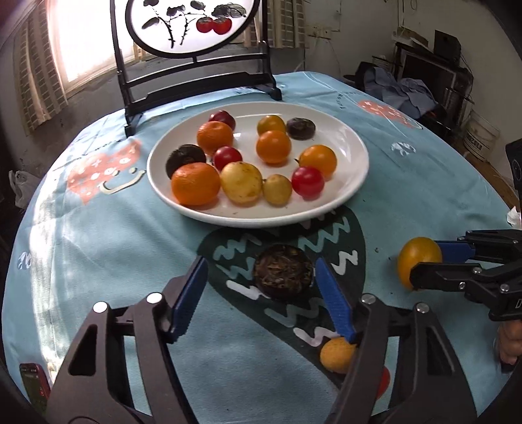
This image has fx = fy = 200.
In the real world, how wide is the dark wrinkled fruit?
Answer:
About 40 millimeters, judging by the image.
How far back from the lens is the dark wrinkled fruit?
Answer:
Close to 126 millimeters.
